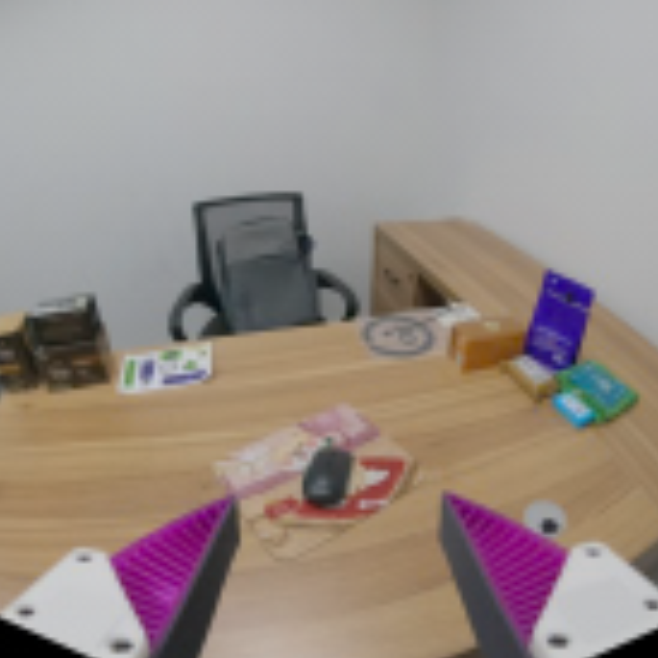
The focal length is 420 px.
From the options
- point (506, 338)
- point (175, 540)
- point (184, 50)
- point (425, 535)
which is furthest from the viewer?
point (184, 50)

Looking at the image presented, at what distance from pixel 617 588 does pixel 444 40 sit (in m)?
2.14

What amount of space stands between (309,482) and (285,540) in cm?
8.9

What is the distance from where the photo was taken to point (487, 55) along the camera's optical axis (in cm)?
135.0

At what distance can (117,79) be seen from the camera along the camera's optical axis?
1395mm

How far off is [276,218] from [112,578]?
146.3 centimetres

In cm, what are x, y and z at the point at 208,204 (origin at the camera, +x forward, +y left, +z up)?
(148.4, 45.0, 46.9)

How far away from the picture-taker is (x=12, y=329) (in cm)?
66.3

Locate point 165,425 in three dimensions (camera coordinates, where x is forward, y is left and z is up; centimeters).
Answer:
(66.7, 27.9, -16.1)

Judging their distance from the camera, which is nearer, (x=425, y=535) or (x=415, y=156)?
(x=425, y=535)

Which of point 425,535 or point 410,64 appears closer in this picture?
point 425,535

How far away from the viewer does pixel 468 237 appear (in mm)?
1545

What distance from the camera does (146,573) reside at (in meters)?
0.09

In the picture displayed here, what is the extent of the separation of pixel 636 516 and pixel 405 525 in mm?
376

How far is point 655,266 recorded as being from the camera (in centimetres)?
88.0

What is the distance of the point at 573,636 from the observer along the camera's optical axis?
57mm

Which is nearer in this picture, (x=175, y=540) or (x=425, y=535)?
(x=175, y=540)

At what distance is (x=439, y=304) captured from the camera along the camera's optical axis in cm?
140.3

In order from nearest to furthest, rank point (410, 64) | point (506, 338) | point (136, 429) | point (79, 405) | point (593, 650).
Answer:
point (593, 650) → point (136, 429) → point (79, 405) → point (506, 338) → point (410, 64)

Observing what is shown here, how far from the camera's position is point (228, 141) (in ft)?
5.50

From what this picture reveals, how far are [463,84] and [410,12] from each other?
466mm

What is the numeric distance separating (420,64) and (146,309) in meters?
1.78

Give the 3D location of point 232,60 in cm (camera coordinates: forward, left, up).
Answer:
(149.6, 41.8, 115.5)
